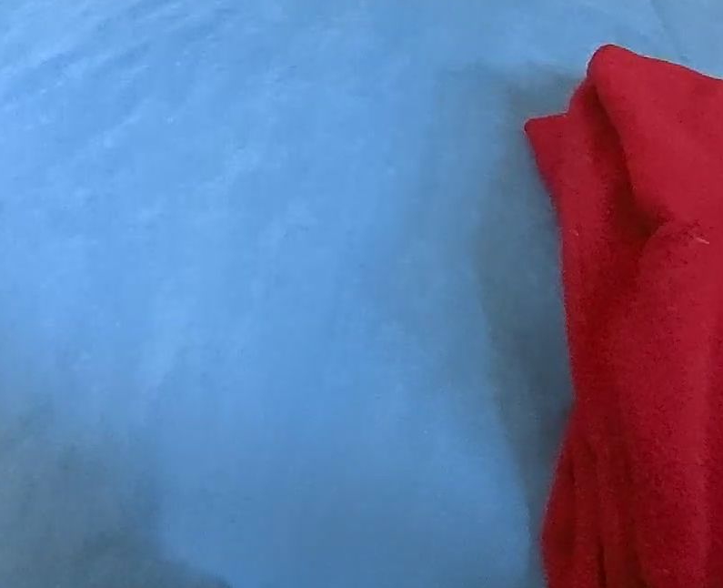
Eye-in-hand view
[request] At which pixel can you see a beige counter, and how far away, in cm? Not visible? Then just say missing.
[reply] missing
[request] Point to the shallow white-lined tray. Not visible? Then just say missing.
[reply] missing
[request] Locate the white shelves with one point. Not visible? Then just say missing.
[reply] missing
